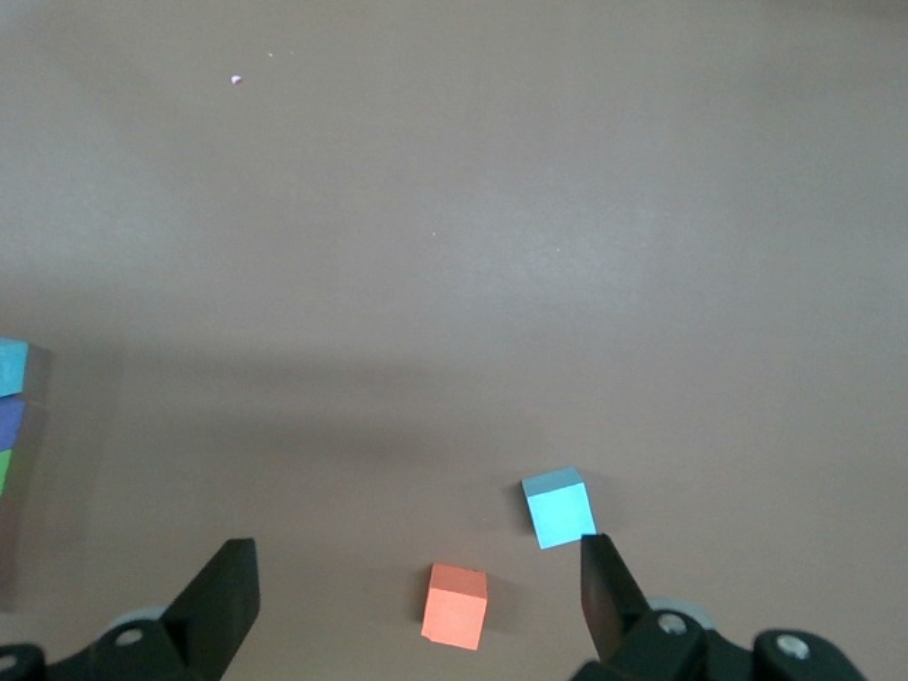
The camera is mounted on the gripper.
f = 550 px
How much further along its pointing direction must the tool tip go to reach the level of the cyan foam cube located at (556, 495)?
Answer:
roughly 15.4 inches
is the cyan foam cube located at (556, 495) left of the jaws
Answer:
no
